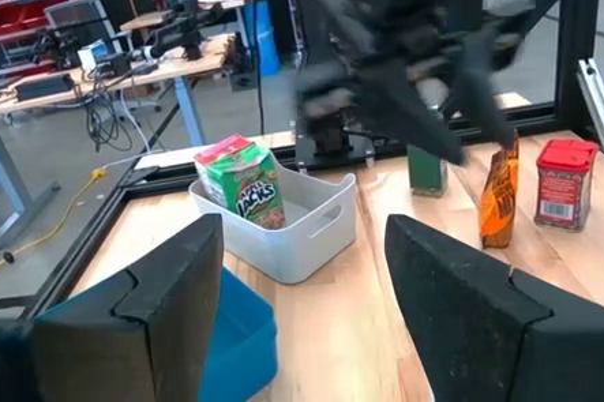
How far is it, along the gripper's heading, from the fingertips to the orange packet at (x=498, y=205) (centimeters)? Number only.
31.8

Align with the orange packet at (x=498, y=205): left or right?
right

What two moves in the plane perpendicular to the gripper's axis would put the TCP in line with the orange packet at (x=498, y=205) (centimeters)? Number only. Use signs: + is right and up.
(22.9, -14.4)

